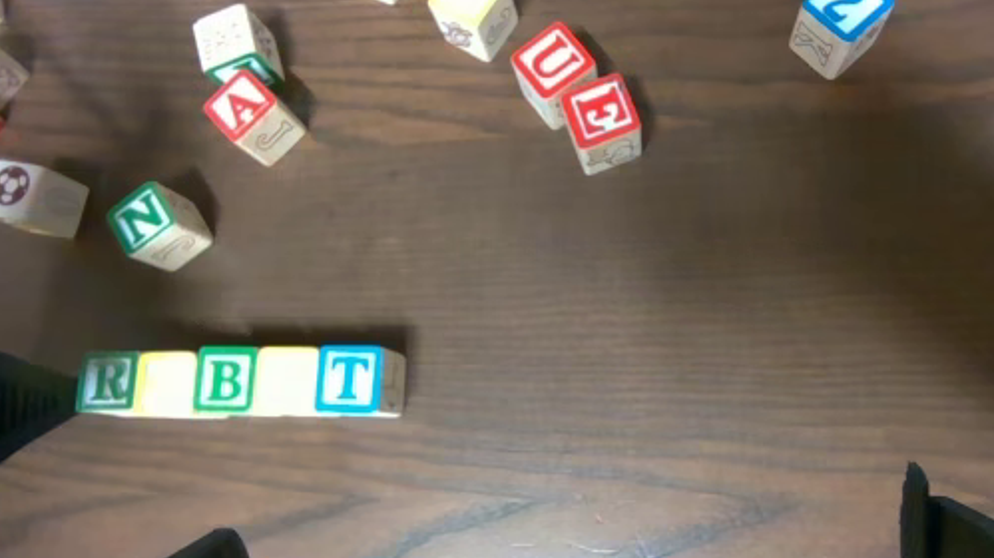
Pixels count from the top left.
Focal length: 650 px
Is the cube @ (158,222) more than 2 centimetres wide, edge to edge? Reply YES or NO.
YES
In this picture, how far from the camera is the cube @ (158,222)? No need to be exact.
approximately 31 centimetres
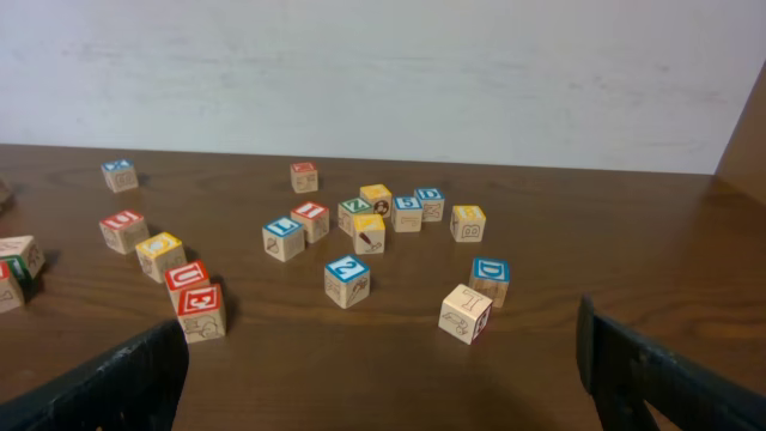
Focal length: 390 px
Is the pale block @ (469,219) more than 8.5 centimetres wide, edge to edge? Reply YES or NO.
NO
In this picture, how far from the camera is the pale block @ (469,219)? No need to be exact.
approximately 42 centimetres
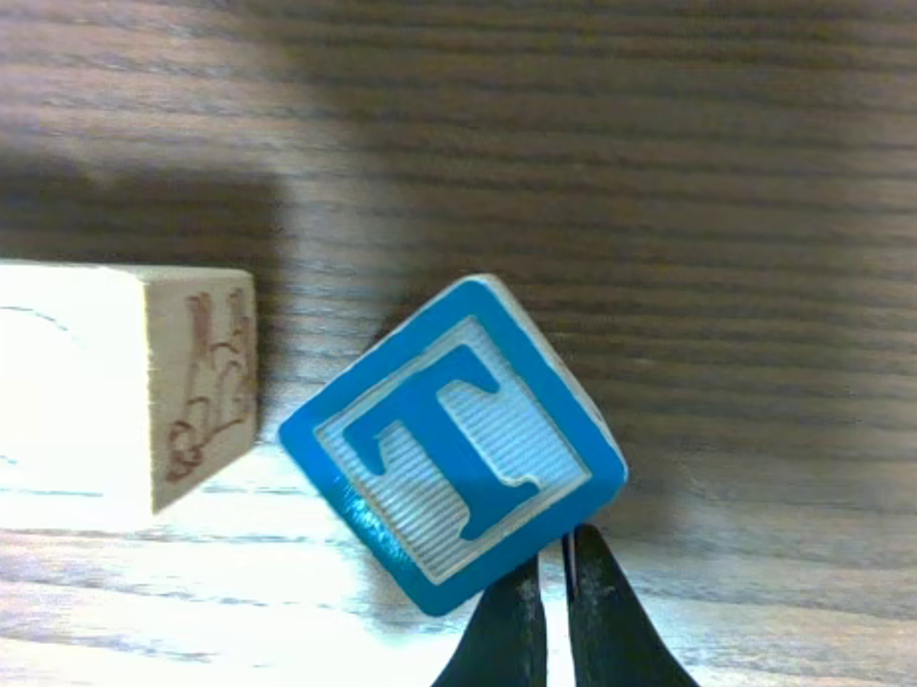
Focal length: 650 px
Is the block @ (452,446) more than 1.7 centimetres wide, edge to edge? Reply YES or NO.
YES
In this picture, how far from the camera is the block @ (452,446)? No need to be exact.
approximately 8 centimetres
